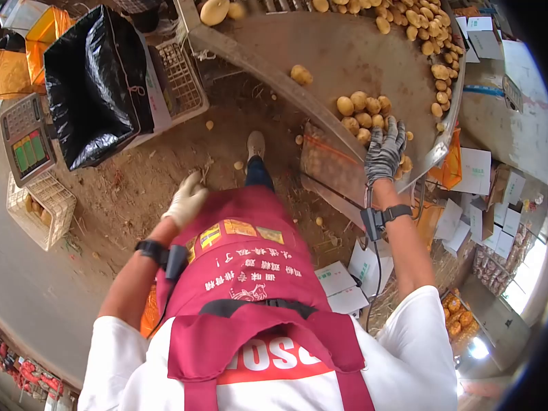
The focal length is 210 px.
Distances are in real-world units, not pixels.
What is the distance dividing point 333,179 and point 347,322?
772 mm

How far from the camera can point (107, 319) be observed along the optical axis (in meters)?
0.184

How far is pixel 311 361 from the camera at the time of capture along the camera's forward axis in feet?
0.534

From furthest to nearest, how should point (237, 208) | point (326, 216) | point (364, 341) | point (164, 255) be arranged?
point (326, 216)
point (237, 208)
point (164, 255)
point (364, 341)

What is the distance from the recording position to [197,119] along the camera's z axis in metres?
0.948

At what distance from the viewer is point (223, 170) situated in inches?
43.22

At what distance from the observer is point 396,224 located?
35.2cm

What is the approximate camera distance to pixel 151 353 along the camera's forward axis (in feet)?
0.552

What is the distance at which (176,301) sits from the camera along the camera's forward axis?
292 millimetres

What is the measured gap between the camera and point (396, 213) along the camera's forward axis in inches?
14.09

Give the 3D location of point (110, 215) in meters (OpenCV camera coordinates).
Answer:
(-1.028, 0.069, 1.032)

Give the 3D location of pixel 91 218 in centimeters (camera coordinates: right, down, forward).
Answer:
(-119.4, 9.3, 99.4)

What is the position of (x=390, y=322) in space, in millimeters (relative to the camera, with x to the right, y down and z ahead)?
(196, 186, 264)

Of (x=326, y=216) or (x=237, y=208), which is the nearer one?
(x=237, y=208)

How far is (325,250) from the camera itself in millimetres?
1463

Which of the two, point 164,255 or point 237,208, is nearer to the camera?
point 164,255

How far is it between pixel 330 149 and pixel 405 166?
451mm

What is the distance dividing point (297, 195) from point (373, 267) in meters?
0.753

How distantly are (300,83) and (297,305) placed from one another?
0.370 meters

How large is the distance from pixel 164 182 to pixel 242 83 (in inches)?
26.88

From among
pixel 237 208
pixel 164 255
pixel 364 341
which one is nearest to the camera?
pixel 364 341

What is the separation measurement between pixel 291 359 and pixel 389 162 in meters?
0.397
